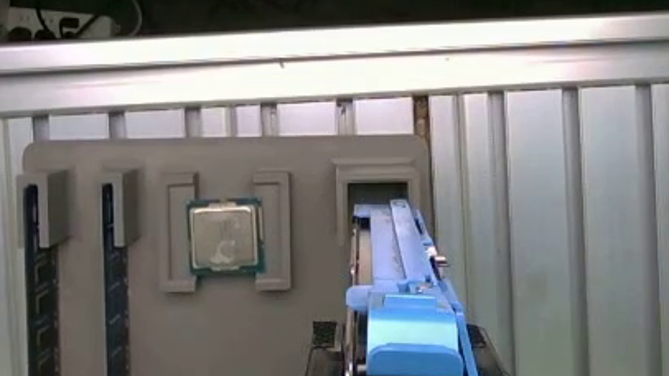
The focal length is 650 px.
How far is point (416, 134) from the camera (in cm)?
35.0
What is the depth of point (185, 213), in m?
0.32
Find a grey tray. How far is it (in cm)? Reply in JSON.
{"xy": [243, 340], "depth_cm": 33.3}
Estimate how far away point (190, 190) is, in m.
0.33
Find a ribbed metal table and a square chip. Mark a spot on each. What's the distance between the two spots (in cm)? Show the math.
Ribbed metal table: pixel (630, 241), depth ≈ 35.1 cm
Square chip: pixel (221, 236), depth ≈ 32.2 cm
Difference across the image ≈ 21.4 cm
Depth difference = 35.1 − 32.2 = 2.9 cm
Distance = √(difference across the image² + depth difference²) = √(21.4² + 2.9²) = 21.6 cm
